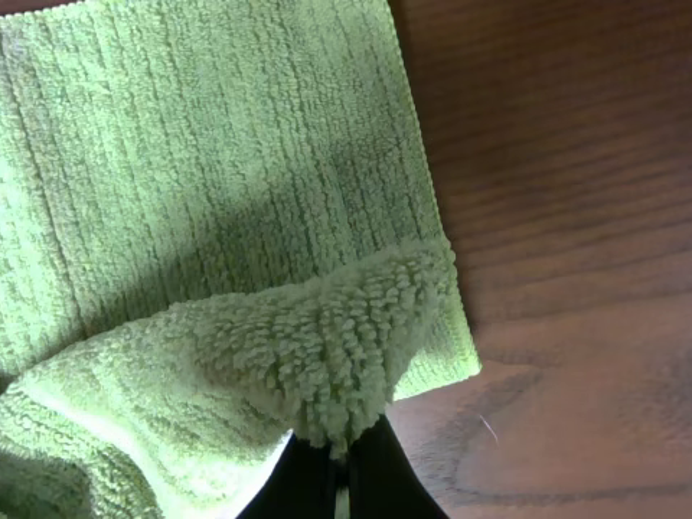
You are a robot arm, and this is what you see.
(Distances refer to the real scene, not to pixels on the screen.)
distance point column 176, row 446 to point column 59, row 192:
9 centimeters.
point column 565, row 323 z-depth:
16 centimeters.
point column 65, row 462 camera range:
14 centimeters.
